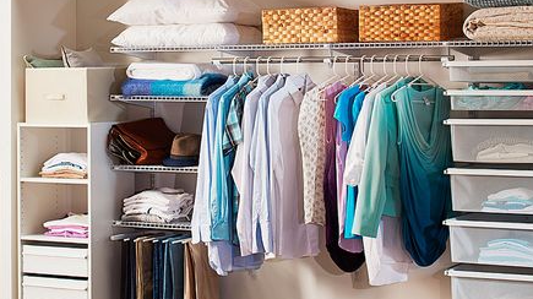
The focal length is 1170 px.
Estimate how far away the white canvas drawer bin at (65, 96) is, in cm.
522.7
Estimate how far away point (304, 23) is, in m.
4.80
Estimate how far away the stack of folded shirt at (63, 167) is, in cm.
527.7
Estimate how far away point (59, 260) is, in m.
5.25
